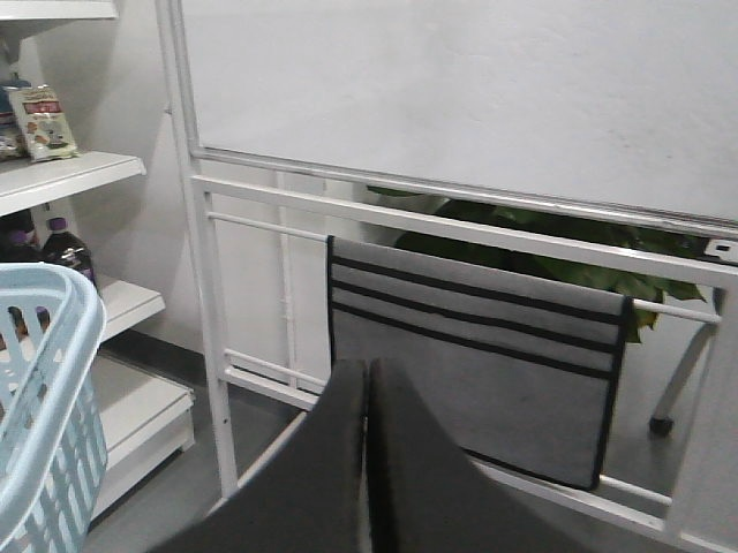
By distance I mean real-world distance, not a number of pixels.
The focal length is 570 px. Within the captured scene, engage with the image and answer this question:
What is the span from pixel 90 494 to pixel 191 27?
0.677 meters

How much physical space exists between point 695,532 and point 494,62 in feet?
2.120

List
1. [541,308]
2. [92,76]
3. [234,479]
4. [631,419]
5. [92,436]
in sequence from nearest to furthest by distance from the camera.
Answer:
[92,436] < [541,308] < [234,479] < [92,76] < [631,419]

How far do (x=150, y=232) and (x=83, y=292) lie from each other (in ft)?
4.252

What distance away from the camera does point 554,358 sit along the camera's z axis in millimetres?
716

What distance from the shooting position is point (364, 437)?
0.316 feet

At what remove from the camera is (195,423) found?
5.091 feet

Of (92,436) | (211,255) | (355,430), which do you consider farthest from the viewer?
(211,255)

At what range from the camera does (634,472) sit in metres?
1.406

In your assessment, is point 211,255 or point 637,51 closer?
point 637,51

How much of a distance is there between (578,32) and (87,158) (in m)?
1.002

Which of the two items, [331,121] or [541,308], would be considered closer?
[541,308]

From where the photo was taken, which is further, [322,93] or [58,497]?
[322,93]

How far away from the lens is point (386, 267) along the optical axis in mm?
797

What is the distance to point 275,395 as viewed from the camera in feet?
3.331

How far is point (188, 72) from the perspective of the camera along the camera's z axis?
85.1 cm

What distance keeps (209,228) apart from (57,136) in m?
0.479

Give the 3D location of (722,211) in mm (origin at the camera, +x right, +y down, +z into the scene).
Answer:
(365, -49, 587)

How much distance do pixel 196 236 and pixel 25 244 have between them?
413 millimetres

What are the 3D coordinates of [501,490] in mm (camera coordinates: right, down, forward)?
(17, 29, 72)

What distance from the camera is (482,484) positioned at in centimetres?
7.3

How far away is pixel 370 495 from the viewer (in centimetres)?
10.0

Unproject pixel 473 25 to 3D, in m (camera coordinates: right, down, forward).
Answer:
(0.119, -0.257, 0.630)
